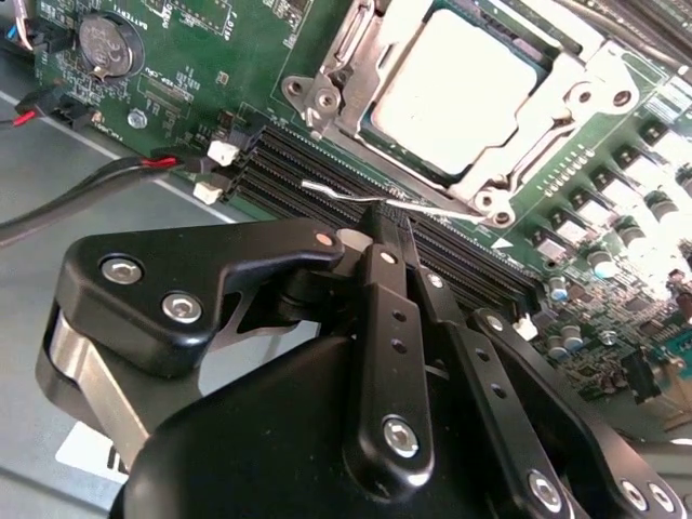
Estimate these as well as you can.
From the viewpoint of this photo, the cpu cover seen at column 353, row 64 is 0.139 m away.
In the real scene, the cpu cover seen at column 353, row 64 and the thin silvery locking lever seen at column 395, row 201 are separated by 0.055 m, point to point.
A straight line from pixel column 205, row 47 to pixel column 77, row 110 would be 0.064 m long.
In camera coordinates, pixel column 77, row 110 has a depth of 0.172 m.
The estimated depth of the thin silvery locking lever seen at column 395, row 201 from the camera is 0.171 m.
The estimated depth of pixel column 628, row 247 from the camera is 0.160 m.
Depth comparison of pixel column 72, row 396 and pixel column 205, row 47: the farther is pixel column 205, row 47.
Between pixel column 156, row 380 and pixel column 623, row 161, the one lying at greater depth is pixel column 623, row 161.
